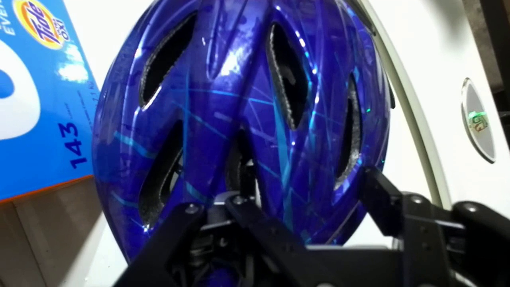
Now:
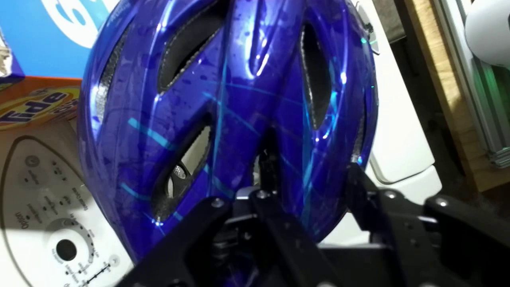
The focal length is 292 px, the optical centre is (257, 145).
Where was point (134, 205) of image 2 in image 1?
moved
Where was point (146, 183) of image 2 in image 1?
moved
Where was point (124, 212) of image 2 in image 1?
moved
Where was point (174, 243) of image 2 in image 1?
on the gripper
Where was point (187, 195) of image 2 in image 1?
moved
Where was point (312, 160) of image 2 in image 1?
moved
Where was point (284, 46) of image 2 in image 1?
moved
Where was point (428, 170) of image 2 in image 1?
out of view
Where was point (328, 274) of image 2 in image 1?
on the gripper
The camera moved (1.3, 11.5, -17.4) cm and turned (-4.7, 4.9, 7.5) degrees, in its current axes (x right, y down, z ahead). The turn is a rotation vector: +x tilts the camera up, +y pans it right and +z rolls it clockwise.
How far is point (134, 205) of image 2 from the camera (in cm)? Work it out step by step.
Match in image 1: it moved, so can't triangulate
Depth by eye ≈ 14.1 cm
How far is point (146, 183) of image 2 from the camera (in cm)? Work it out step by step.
Match in image 1: it moved, so can't triangulate
Depth by eye ≈ 13.9 cm
